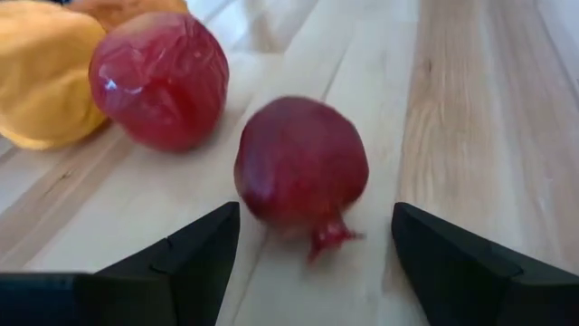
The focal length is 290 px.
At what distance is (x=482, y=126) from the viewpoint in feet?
0.458

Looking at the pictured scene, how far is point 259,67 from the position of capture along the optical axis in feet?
0.669

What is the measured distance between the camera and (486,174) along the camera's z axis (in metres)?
0.122

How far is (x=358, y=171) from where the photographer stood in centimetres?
9.5

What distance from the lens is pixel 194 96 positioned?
130 millimetres

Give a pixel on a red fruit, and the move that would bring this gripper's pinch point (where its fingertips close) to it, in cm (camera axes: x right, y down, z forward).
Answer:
(159,77), offset (-6.4, -5.5, 1.2)

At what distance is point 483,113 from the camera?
14.5cm

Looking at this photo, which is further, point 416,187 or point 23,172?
point 23,172

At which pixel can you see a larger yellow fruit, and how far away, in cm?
(41, 67), 13.9 cm

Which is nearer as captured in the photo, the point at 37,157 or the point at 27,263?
the point at 27,263

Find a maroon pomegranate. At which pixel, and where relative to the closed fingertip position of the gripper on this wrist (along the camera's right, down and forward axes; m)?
[301,165], offset (-0.007, -0.019, -0.021)

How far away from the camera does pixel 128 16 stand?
0.192 metres

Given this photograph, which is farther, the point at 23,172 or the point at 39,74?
the point at 23,172

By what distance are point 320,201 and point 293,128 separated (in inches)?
0.96

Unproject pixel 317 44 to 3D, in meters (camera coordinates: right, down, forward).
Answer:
(0.020, -0.087, 0.213)

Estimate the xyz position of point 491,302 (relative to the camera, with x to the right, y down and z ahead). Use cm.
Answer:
(4.3, 2.9, 6.2)

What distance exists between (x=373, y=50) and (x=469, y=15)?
8.0 centimetres

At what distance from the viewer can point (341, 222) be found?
0.093 metres

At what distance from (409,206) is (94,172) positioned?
0.516 feet

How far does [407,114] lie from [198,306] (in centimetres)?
13.1
